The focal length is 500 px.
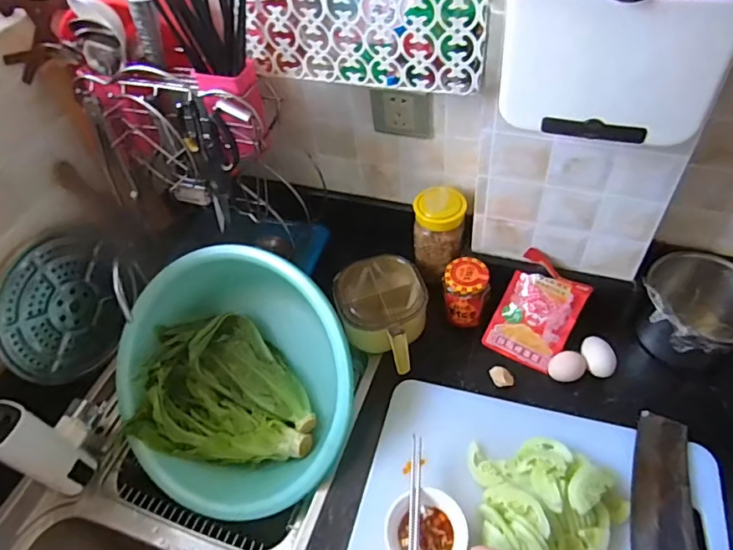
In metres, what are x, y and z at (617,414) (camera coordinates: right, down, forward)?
(0.360, 0.198, 0.716)

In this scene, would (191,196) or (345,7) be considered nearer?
(345,7)

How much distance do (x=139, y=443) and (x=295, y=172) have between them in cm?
49.8

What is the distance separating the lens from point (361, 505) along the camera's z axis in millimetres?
673

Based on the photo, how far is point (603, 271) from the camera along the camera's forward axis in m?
0.75

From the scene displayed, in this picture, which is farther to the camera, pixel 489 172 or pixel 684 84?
pixel 489 172

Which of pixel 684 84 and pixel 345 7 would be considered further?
pixel 345 7

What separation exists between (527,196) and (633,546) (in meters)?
0.45

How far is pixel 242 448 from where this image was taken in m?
0.80

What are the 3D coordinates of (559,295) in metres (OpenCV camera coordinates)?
(0.294, 0.031, 0.760)

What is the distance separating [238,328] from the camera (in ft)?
2.75

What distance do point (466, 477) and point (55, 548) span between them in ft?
1.98

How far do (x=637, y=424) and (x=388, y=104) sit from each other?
0.57m

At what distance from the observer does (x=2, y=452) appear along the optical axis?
25.39 inches

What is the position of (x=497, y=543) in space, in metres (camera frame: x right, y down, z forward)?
(0.155, 0.315, 0.604)

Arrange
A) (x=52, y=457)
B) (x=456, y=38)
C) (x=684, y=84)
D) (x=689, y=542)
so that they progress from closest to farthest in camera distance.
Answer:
1. (x=684, y=84)
2. (x=456, y=38)
3. (x=689, y=542)
4. (x=52, y=457)

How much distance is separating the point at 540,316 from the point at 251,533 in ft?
1.71

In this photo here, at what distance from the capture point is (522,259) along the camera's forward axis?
31.07 inches

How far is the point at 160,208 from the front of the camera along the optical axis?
88.4 centimetres

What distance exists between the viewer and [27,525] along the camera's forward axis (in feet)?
2.42

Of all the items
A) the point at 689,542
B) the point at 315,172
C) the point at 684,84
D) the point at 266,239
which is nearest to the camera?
the point at 684,84

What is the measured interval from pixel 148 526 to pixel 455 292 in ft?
1.79

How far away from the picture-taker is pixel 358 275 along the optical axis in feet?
2.83
